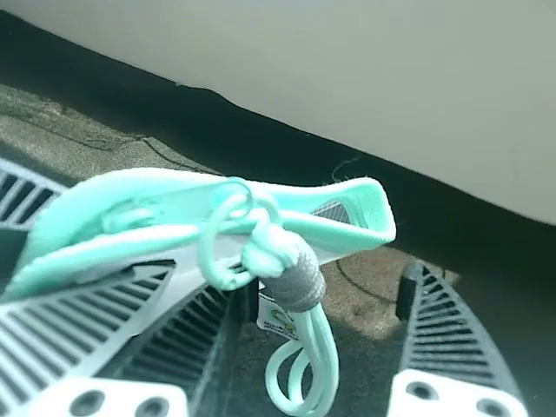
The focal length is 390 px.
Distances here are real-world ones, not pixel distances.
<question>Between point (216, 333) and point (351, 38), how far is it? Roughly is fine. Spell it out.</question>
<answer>Three hundred twenty-one millimetres.</answer>
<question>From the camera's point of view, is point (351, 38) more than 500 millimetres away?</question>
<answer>No.</answer>
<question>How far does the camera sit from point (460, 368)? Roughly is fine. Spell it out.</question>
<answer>Eighty-two millimetres.</answer>
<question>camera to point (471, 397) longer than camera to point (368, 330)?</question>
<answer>No.</answer>
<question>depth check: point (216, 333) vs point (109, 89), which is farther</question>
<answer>Point (109, 89).</answer>
